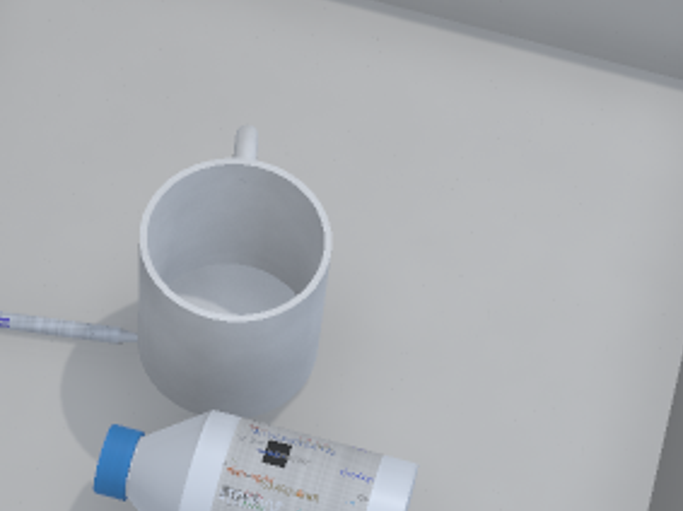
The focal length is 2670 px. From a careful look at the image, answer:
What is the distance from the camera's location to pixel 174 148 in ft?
4.069

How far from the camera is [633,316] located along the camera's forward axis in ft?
3.973

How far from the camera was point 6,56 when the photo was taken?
4.133 ft

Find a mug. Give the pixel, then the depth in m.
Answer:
(232, 266), 1.199 m

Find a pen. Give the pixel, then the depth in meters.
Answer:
(6, 321), 1.178 meters

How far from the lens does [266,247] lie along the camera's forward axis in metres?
1.181

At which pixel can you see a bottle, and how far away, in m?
[266, 502], 1.083 m
